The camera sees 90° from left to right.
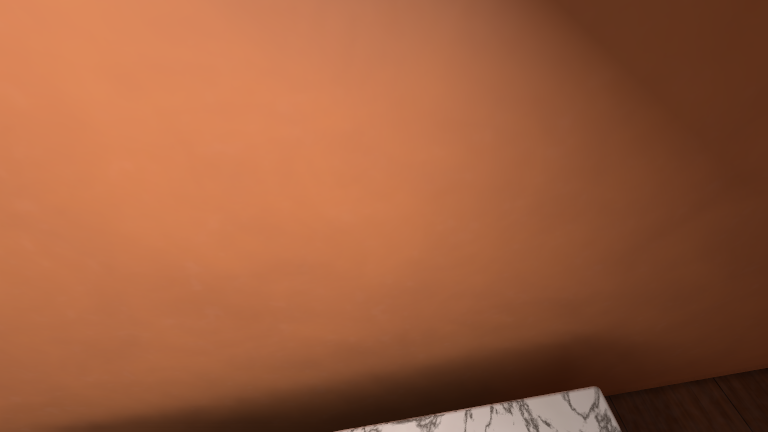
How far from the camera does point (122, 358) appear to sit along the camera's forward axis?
113.2 cm

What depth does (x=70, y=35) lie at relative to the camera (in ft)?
1.744

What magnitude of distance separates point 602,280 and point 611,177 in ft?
1.417

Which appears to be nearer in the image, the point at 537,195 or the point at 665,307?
the point at 537,195

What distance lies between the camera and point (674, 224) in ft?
3.260

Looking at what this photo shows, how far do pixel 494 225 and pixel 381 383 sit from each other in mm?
883

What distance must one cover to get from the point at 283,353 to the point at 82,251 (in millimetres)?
634

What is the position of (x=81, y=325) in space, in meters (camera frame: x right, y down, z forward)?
(-0.786, 0.284, 0.996)

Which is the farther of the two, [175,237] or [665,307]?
[665,307]

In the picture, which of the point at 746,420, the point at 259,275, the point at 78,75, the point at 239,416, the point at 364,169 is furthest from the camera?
the point at 746,420

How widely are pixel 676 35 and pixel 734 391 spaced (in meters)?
2.049

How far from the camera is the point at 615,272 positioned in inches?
44.14

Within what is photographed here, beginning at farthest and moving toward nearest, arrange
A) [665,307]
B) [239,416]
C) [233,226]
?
[239,416] → [665,307] → [233,226]

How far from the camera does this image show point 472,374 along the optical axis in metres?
1.520

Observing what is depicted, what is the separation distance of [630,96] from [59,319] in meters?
1.386

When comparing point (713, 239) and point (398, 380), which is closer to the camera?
point (713, 239)

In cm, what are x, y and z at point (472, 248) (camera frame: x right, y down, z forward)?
(22.2, 8.2, 96.5)

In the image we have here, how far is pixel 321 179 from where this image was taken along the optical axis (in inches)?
29.80

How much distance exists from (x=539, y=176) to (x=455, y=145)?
0.218 metres

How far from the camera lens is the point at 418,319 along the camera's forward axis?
3.857ft

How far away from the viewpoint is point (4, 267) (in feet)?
2.695

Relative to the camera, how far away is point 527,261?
3.383 ft

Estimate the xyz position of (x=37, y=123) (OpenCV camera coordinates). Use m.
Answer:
(-0.553, -0.148, 0.612)
